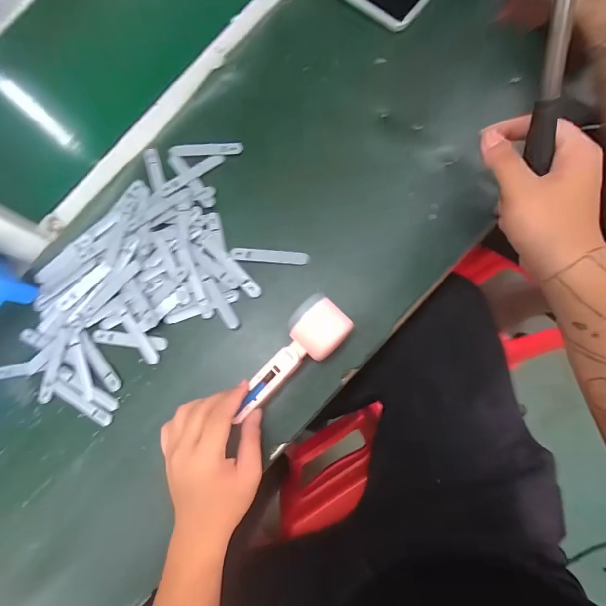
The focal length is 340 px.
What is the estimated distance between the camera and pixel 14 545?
36.6 centimetres

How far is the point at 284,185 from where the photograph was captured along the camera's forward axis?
1.481 ft

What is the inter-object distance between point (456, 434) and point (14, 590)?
1.932ft

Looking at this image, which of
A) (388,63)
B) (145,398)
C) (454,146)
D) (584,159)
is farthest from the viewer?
(388,63)

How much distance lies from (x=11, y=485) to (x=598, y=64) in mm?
819

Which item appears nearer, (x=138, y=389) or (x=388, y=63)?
(x=138, y=389)

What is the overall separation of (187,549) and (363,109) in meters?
0.536

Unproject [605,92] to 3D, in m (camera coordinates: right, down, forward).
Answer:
(0.307, -0.212, 0.402)

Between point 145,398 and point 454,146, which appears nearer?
point 145,398

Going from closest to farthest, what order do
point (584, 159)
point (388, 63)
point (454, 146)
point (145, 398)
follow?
1. point (584, 159)
2. point (145, 398)
3. point (454, 146)
4. point (388, 63)

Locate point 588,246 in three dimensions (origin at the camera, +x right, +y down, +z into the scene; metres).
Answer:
(0.222, -0.041, 0.294)

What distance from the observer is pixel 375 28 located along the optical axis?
0.491 metres

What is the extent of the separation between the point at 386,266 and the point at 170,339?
28.0cm

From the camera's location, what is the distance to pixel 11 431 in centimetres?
39.7

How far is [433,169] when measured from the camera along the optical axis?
1.441 feet

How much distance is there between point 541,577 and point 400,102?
1.887 ft

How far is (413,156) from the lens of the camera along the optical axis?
45.0 centimetres

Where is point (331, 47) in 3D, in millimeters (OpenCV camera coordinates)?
(34, -333, 491)

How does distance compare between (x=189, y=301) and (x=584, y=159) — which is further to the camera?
(x=189, y=301)

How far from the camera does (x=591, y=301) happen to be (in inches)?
11.47

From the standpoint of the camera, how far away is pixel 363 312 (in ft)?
1.369

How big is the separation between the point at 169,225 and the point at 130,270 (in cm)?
7.5

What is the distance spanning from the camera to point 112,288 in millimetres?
422
